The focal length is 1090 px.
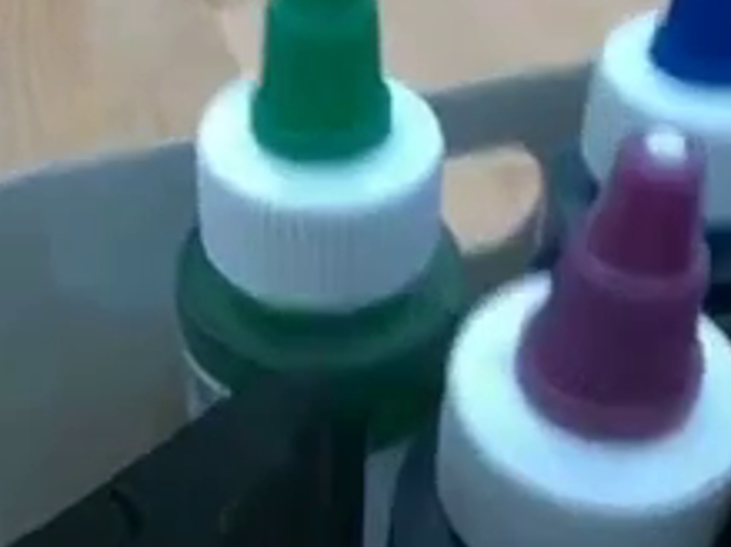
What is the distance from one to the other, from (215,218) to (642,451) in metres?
0.052

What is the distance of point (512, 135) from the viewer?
6.20 inches

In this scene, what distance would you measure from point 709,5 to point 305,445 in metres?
0.066

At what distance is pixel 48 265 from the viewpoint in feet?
0.461

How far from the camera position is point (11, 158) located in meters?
0.274

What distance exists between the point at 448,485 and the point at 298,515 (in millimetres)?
13

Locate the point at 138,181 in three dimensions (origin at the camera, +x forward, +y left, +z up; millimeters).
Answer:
(141, 29, 12)

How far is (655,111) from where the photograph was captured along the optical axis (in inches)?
4.69

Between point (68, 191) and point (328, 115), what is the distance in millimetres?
46

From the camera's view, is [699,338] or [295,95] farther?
[295,95]

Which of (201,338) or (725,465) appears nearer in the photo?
(725,465)

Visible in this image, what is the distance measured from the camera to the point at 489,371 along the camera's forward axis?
0.089m

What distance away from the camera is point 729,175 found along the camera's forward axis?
0.396 ft

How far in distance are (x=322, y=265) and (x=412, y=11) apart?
23.2 centimetres

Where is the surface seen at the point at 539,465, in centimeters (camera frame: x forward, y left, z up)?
(8.2, -1.3, -1.4)

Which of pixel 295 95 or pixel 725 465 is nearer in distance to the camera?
pixel 725 465

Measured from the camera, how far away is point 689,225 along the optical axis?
0.246 ft

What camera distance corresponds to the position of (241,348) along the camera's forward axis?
0.118 metres

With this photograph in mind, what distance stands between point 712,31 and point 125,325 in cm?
8.6

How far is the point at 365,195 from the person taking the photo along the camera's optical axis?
10.9 centimetres

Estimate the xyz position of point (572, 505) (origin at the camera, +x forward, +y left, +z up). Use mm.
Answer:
(81, -15, -17)
